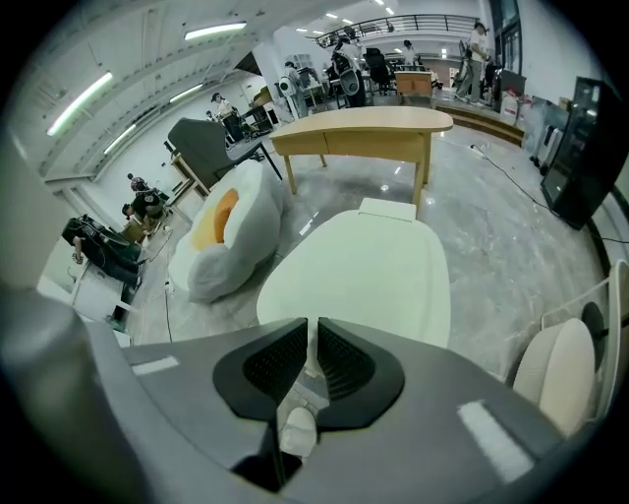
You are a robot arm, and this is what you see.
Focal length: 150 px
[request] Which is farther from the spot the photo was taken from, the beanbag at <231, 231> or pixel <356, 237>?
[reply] the beanbag at <231, 231>
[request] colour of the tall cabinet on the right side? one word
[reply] Black
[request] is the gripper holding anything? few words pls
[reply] Nothing, it looks empty
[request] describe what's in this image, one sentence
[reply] A fisheye view over a gripper's two dark fingers shows a large room with a pale rounded surface in front, a wooden table, a white cushioned seat on the left, and several people and equipment in the background.
